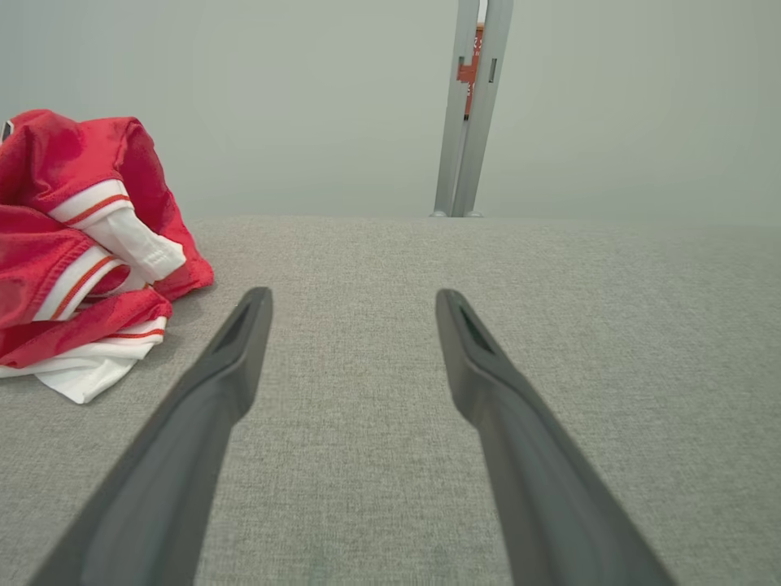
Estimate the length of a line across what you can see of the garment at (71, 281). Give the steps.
Actual size ~ 17.2 cm
Edge pixels: (51, 386), (104, 119)
Apparent size = sqrt((104 - 51)**2 + (386 - 119)**2) = 272 px
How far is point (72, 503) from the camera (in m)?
0.181
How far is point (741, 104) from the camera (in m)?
0.638
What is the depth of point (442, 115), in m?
0.667
